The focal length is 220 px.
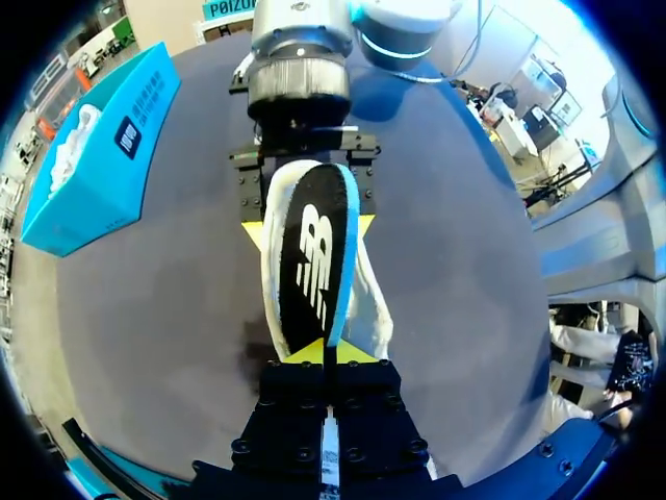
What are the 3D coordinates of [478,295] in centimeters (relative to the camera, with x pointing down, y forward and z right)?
(5.3, 24.4, 19.7)

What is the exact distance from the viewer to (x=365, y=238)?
0.245m

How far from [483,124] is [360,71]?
204.8 cm

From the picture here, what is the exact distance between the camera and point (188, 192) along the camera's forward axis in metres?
0.240

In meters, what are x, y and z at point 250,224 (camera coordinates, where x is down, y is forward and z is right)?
(-0.028, 0.188, -0.073)

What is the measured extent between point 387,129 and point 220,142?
0.252m

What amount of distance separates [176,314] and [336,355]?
215mm

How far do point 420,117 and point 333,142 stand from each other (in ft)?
0.848

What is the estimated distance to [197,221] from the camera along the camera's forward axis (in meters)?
0.232

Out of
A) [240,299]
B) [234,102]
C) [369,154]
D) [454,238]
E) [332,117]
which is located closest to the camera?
[332,117]

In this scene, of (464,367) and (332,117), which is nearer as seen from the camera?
(332,117)

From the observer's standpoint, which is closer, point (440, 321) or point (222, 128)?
point (440, 321)

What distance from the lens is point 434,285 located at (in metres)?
0.241

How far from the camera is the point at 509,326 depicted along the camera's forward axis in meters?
0.237

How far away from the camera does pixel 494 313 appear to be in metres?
0.240

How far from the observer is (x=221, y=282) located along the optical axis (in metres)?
0.219

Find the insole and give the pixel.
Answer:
(313,261)

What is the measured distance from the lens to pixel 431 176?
27.8 centimetres
